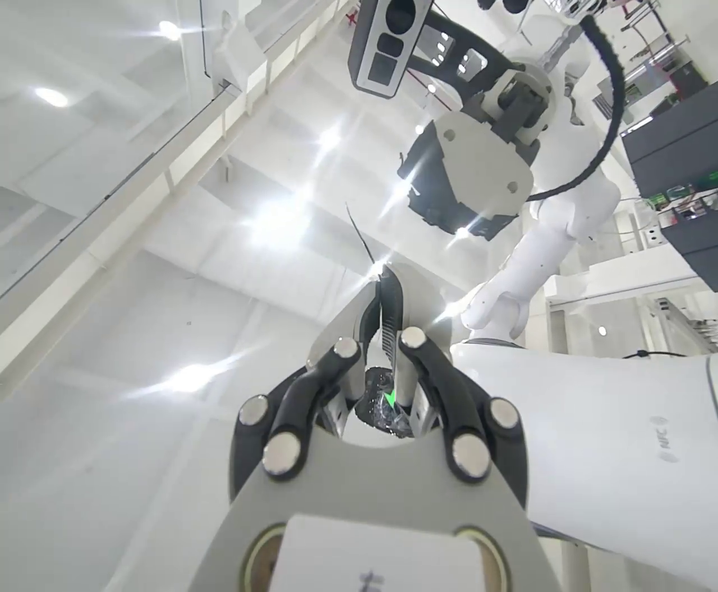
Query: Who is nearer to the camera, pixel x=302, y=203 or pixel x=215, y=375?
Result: pixel x=215, y=375
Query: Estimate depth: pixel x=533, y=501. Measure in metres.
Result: approximately 0.32 m
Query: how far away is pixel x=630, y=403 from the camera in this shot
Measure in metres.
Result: approximately 0.27 m
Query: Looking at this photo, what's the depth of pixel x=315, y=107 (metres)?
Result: approximately 5.91 m
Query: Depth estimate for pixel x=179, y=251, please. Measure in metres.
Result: approximately 4.44 m
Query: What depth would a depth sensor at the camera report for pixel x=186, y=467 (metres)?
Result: approximately 3.54 m
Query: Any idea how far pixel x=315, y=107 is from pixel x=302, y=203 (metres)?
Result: approximately 2.47 m
